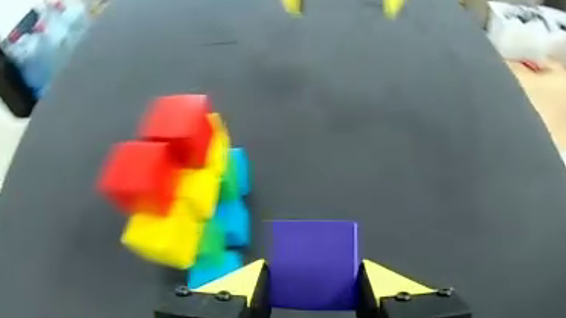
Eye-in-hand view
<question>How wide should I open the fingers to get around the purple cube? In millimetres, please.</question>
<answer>The purple cube: about 30 millimeters.</answer>
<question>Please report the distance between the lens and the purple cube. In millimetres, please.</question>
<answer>That's 102 millimeters.</answer>
